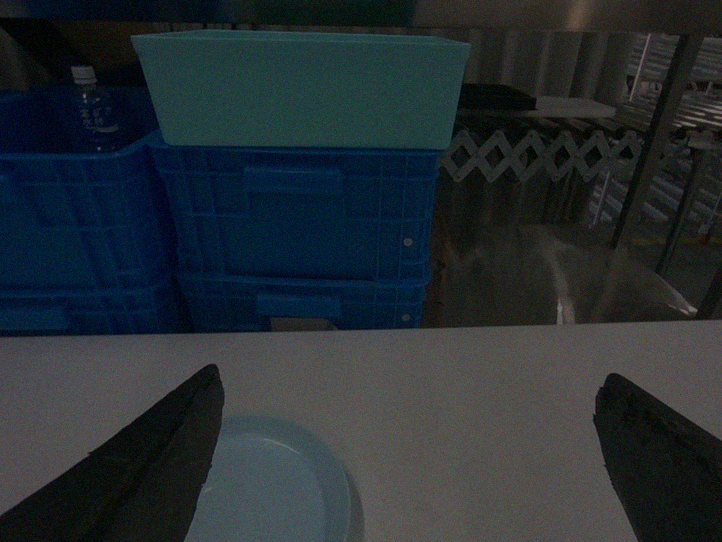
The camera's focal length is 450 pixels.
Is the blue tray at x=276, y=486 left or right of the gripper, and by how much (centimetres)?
left by 8.5cm
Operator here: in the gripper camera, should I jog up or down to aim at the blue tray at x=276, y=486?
down
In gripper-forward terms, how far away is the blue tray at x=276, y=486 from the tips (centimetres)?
~15.4cm
